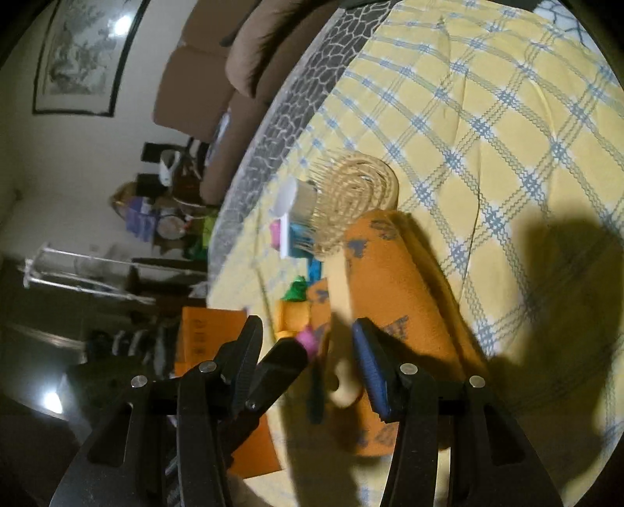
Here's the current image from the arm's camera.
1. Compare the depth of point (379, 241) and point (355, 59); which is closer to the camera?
Point (379, 241) is the nearer one.
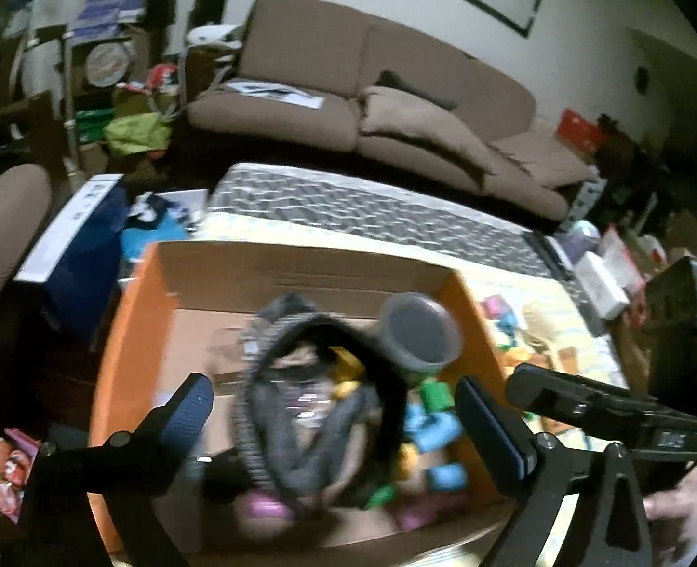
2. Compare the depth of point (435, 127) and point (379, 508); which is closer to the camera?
Point (379, 508) is the nearer one.
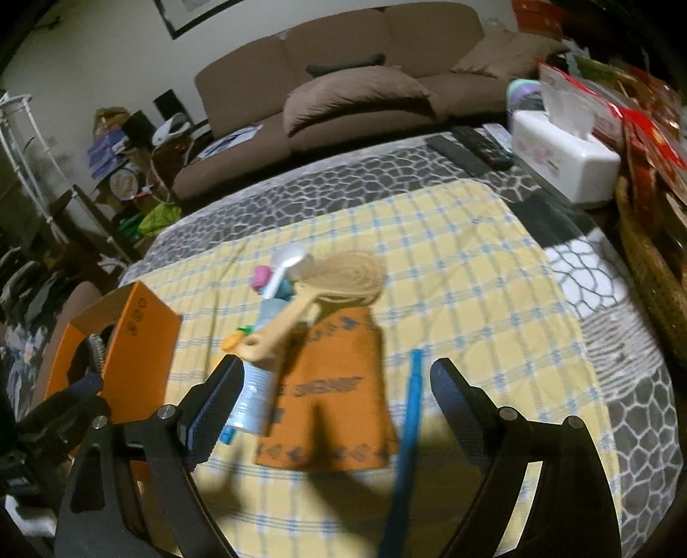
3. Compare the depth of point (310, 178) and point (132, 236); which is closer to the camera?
Point (310, 178) is the nearer one.
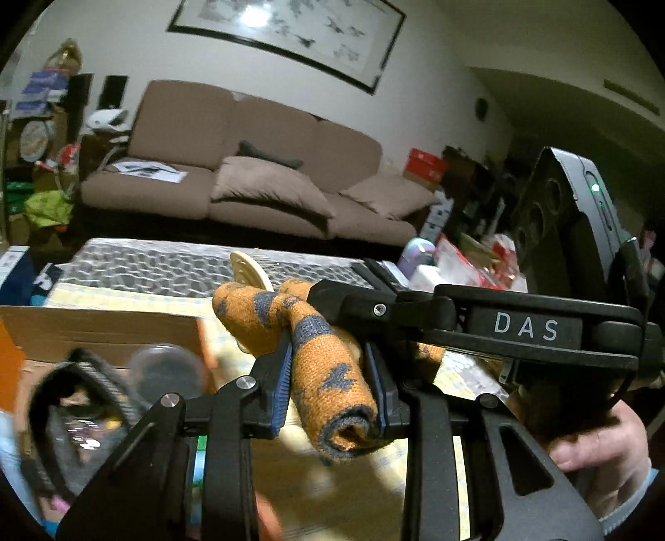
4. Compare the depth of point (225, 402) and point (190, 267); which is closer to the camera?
Point (225, 402) is the nearer one.
